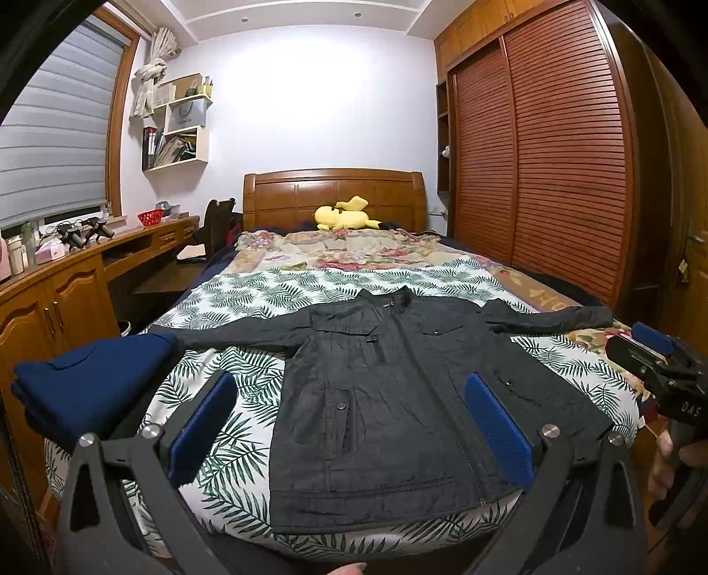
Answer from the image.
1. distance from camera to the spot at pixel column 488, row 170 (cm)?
132.6 centimetres
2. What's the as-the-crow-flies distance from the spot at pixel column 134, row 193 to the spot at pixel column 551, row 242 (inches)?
103.0 inches
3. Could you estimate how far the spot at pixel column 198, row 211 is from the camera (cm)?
193.2 centimetres
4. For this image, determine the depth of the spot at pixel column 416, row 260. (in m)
1.321 metres
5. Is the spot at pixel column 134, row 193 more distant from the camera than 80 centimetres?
yes
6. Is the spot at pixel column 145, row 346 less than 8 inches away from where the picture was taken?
no
